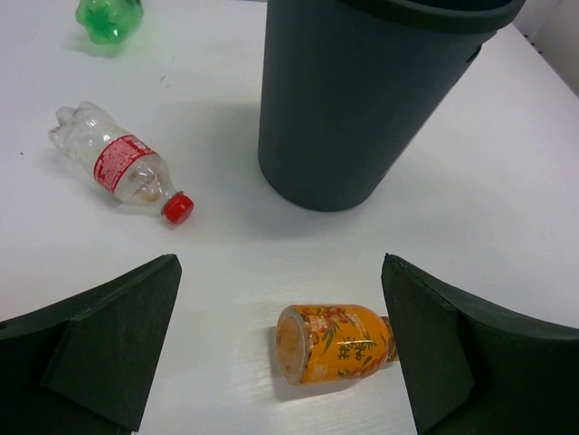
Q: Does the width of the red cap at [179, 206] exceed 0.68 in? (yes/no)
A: Yes.
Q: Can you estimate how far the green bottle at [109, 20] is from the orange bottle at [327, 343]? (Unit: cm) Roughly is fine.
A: 47 cm.
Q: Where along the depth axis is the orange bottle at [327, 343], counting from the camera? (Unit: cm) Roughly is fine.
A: 27 cm.
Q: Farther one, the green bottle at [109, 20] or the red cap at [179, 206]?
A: The green bottle.
